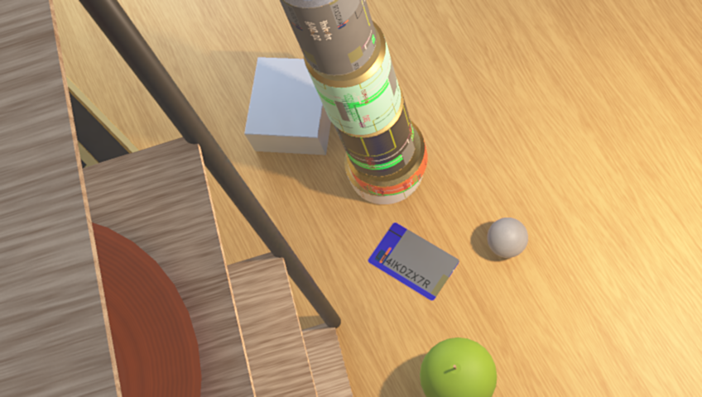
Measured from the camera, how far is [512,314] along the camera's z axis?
1.15 metres

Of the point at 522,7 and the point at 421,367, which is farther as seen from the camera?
the point at 522,7

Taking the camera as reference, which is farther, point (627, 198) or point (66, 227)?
point (627, 198)

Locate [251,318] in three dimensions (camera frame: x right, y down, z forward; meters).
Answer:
(-0.084, 0.101, 0.932)

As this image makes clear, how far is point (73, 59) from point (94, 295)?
983mm

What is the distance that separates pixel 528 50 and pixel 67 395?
928 millimetres

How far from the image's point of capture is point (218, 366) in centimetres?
66.5

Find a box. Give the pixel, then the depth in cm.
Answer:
[286, 109], 122.5 cm

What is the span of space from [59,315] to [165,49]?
947 millimetres

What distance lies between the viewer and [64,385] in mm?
416

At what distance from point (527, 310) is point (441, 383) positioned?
0.14 m

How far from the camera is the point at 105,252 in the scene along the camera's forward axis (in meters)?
0.69

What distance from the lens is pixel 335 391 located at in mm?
1147

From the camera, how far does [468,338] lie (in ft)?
3.62

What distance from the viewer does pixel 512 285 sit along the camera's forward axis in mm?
1160

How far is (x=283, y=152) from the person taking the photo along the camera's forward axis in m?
1.26

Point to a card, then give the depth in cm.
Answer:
[413,261], 118.8 cm

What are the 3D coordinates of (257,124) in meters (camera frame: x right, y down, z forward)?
(-0.104, -0.082, 1.225)

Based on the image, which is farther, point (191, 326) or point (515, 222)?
point (515, 222)
